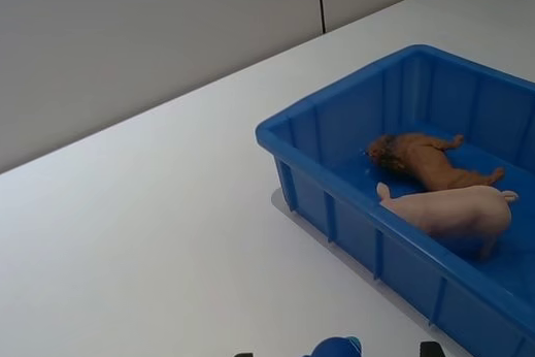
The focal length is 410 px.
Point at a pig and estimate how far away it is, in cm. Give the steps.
Position in the image: (476, 209)
Opposite edges: (380, 199), (507, 227)
Size in the image = sqrt((507 - 380)^2 + (227 - 199)^2) = 130 px
True size ≈ 7.8 cm
Depth = focal length * true size / size in the image = 410 * 7.8 / 130 = 24.6 cm
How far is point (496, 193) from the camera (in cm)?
24.5
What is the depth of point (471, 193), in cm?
24.5
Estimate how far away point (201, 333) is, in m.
0.260
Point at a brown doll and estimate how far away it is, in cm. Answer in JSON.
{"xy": [414, 155], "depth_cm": 30.5}
